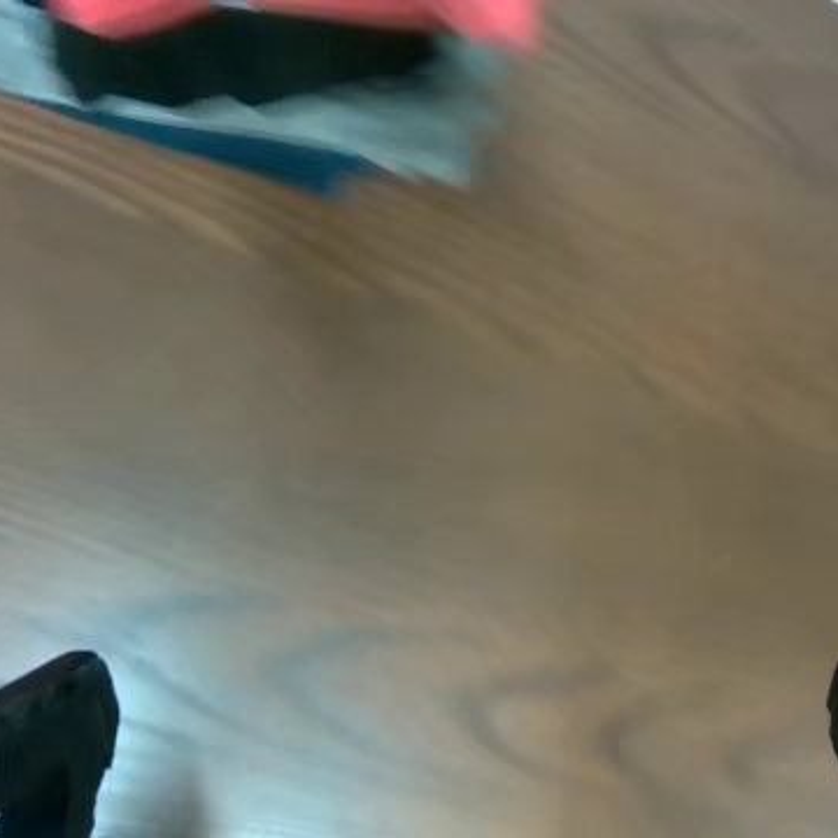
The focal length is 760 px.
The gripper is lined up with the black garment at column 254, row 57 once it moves 10.8 cm left and 7.1 cm up.
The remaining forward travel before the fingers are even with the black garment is 33.9 cm.
